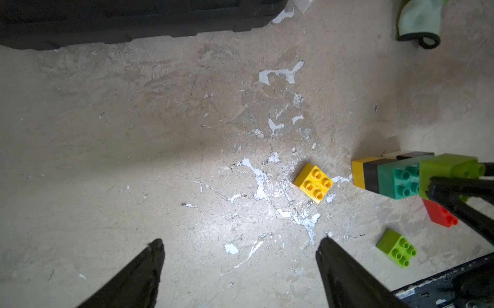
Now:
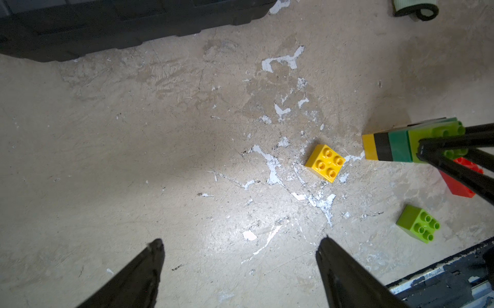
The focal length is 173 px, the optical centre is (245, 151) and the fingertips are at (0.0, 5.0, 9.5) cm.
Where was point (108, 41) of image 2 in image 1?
[93, 35]
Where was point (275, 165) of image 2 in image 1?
[264, 180]
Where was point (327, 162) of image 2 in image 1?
[316, 183]
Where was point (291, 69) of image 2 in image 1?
[288, 83]
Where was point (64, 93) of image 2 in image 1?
[41, 85]
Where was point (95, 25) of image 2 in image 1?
[77, 19]
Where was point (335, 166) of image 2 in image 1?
[323, 188]
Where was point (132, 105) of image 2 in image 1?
[117, 105]
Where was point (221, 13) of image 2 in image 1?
[220, 20]
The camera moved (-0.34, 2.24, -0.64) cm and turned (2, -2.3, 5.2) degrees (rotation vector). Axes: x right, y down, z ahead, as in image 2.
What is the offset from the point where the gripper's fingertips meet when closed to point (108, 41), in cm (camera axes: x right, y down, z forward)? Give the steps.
Same point in image 1: (93, 35)
Lens distortion: small
With the camera's turn undone = (93, 35) rotated by (-2, 2.3, -5.2) degrees = (99, 60)
Parallax in y = 60 - 41 = 19 px
Pixels from centre = 60 - 151 = -91 px
Depth = (focal length * move down - pixels from centre * move ahead) / parallax = (173 * 2.24 - (-91) * (-0.64)) / 19 = (387.52 - 58.24) / 19 = 329.28 / 19 = 17.3 cm
Right of the camera ≈ -13.6 cm
Down from the camera ≈ -10.3 cm
Offset = (right, down, depth) - fingertips = (-13.6, -10.3, 17.3) - (0.0, 5.0, 9.5) = (-13.6, -15.3, 7.8) cm
If I closed now, would that point be between the fingertips? no
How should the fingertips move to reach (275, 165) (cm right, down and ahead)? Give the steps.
Same point in image 1: (264, 180)
Lens distortion: small
With the camera's turn undone = (264, 180) rotated by (-2, 2.3, -5.2) degrees = (274, 184)
Parallax in y = 184 - 165 = 19 px
Pixels from centre = 184 - 151 = 33 px
Depth = (focal length * move down - pixels from centre * move ahead) / parallax = (173 * 2.24 - 33 * (-0.64)) / 19 = (387.52 - (-21.12)) / 19 = 408.64 / 19 = 21.5 cm
Right of the camera ≈ 3.8 cm
Down from the camera ≈ 1.6 cm
Offset = (right, down, depth) - fingertips = (3.8, 1.6, 21.5) - (0.0, 5.0, 9.5) = (3.8, -3.4, 12.0) cm
If I closed now, would that point be between the fingertips? no
